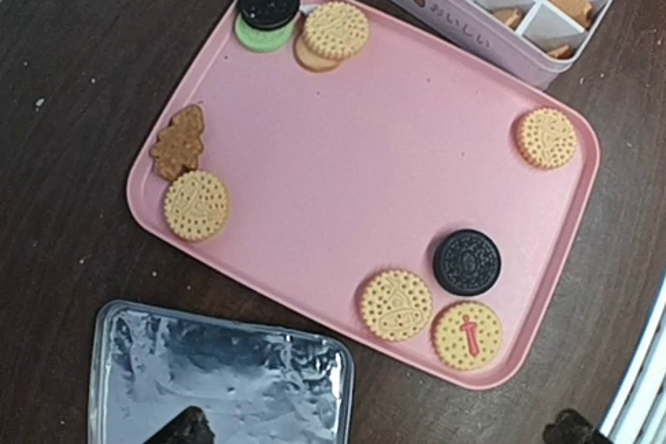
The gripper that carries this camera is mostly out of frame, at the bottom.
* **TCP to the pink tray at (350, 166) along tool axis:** 0.238 m
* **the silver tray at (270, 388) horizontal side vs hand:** Left
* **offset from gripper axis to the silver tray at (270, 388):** 0.074 m left; 0.150 m down
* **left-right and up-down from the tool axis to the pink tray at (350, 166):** 0.021 m left; 0.023 m down
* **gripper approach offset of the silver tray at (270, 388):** 0.150 m
